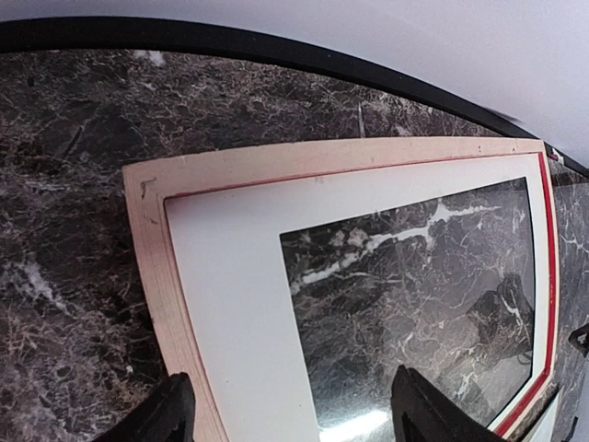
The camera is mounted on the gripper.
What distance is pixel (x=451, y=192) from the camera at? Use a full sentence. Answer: Measured from the camera, pixel (x=451, y=192) is 223 mm away.
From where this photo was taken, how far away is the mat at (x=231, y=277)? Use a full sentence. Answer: From the viewpoint of this photo, the mat at (x=231, y=277) is 148 mm away.
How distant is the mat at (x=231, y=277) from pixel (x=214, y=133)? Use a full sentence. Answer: distance from pixel (x=214, y=133) to the mat at (x=231, y=277) is roughly 71 mm
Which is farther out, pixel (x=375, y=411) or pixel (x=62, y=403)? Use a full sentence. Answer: For pixel (x=375, y=411) versus pixel (x=62, y=403), the deeper object is pixel (x=375, y=411).
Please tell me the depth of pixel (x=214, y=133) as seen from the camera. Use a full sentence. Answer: The distance between the lens and pixel (x=214, y=133) is 150 mm.
